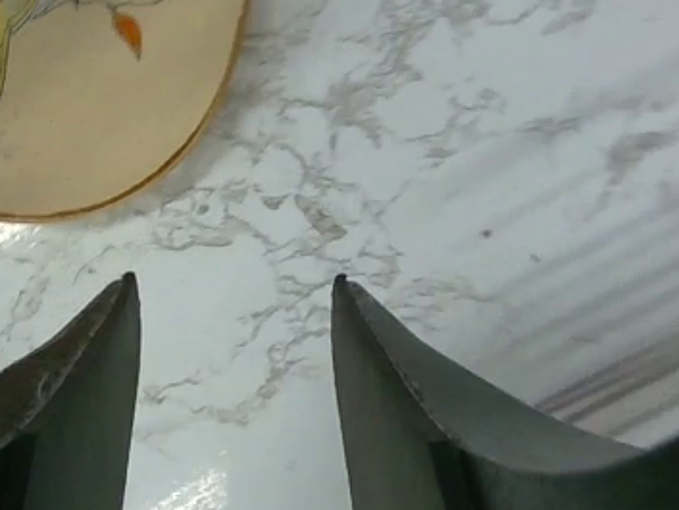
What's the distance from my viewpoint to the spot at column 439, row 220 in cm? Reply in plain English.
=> Estimated at 33.1 cm.
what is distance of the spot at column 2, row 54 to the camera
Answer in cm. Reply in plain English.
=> About 30.7 cm.
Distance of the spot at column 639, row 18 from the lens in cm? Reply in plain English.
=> The spot at column 639, row 18 sits about 33.6 cm away.
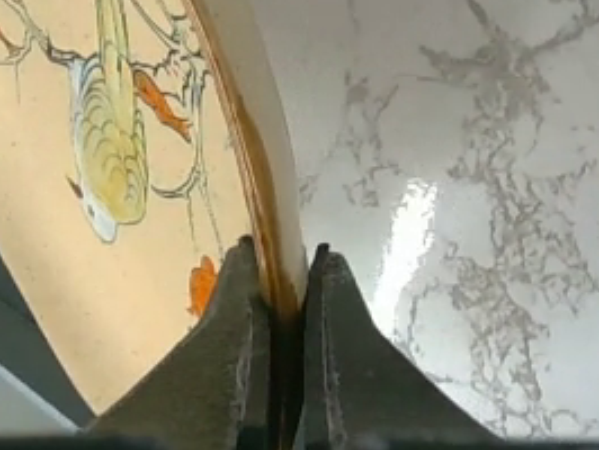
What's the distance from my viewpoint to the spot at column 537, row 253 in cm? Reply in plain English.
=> Estimated at 23.1 cm.
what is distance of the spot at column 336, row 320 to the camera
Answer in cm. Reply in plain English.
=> About 11.0 cm.
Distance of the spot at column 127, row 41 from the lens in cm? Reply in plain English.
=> The spot at column 127, row 41 sits about 16.4 cm away.
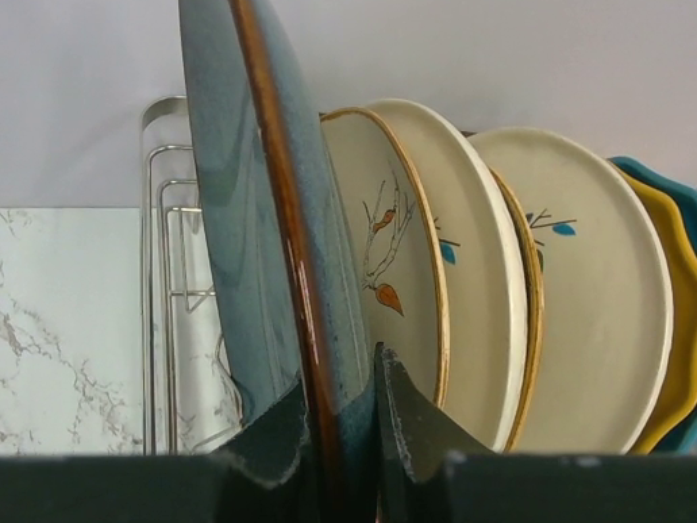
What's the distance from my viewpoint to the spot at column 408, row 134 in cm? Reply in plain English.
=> Estimated at 22.7 cm.
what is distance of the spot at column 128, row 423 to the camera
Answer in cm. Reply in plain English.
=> About 31.4 cm.
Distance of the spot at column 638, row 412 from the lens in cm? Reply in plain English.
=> The spot at column 638, row 412 sits about 21.6 cm away.
